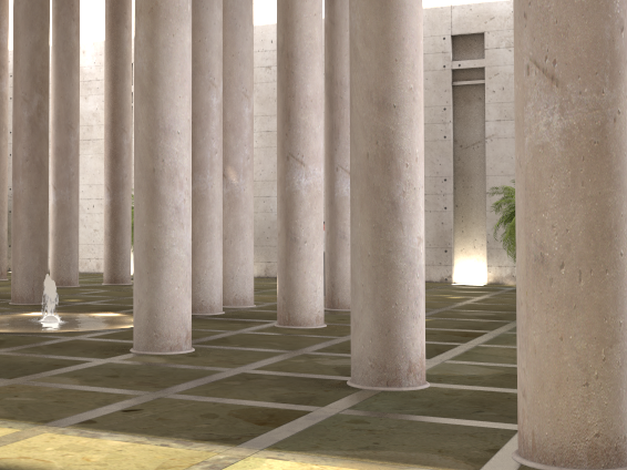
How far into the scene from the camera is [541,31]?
23.5 ft

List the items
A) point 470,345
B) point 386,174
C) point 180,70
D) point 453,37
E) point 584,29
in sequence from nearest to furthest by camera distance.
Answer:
point 584,29 → point 386,174 → point 180,70 → point 470,345 → point 453,37

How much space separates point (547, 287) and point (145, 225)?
713cm

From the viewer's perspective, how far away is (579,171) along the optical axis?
706 cm

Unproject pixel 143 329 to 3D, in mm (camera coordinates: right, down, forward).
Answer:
(-2287, 1274, 13133)

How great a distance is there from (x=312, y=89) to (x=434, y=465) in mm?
10220

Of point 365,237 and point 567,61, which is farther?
point 365,237

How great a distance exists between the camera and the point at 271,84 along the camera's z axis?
3163 cm

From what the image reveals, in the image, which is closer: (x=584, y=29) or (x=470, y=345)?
(x=584, y=29)

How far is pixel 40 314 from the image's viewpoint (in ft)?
56.9

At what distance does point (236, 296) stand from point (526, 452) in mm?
13543

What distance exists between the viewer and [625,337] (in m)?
7.19

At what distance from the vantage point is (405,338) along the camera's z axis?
1046cm

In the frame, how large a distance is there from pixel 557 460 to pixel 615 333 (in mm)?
980

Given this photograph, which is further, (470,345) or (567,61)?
(470,345)

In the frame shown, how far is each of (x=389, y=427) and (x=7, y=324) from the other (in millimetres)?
10188

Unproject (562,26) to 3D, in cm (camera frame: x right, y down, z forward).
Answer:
(176, -148, 707)

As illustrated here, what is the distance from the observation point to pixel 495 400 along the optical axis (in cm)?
990

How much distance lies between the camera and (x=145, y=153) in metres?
13.1

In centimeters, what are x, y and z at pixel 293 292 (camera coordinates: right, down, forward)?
(-35, 95, 1655)

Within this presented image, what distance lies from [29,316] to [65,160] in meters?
9.40

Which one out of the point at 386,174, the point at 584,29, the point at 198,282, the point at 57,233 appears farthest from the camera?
the point at 57,233

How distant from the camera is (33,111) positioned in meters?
20.9
